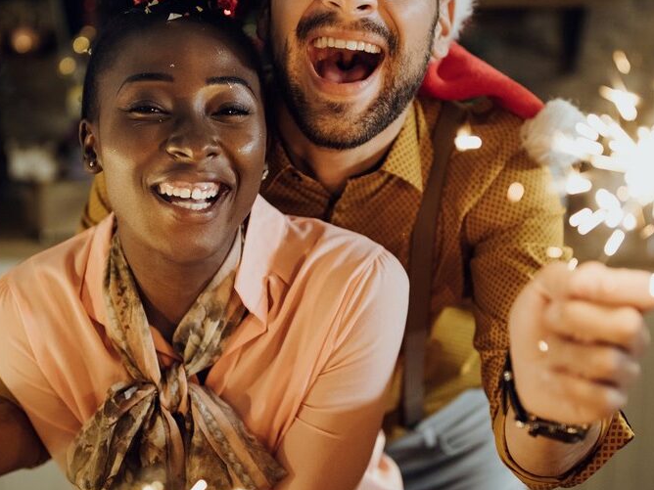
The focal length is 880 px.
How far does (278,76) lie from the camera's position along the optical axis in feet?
3.54

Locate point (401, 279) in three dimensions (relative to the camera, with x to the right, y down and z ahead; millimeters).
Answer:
(87, 40, 1019)

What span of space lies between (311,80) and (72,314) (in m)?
0.39

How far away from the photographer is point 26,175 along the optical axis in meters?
2.63

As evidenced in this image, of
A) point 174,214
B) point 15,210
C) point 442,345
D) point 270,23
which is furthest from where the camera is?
point 15,210

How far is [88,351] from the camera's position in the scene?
100cm

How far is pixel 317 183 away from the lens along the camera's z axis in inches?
47.0

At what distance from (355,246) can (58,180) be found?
62.3 inches

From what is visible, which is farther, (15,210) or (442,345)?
(15,210)

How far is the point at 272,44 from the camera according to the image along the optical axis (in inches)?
42.6

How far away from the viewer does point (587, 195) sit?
7.74 feet

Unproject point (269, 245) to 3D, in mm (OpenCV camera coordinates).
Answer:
(-67, 1, 1016)

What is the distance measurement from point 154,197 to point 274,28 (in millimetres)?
287

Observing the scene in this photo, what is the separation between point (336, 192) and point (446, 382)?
421 millimetres

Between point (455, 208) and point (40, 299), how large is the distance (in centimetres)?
57

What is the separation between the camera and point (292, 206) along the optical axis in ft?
3.98

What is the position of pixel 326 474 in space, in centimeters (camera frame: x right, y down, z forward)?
(0, 26, 98)

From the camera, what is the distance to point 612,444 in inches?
39.2

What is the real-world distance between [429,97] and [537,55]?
65.0 inches

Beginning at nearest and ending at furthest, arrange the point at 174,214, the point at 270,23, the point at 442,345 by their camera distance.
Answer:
the point at 174,214 → the point at 270,23 → the point at 442,345

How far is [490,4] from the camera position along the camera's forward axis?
2654 mm

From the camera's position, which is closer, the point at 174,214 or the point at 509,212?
the point at 174,214

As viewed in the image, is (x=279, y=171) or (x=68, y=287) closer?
(x=68, y=287)
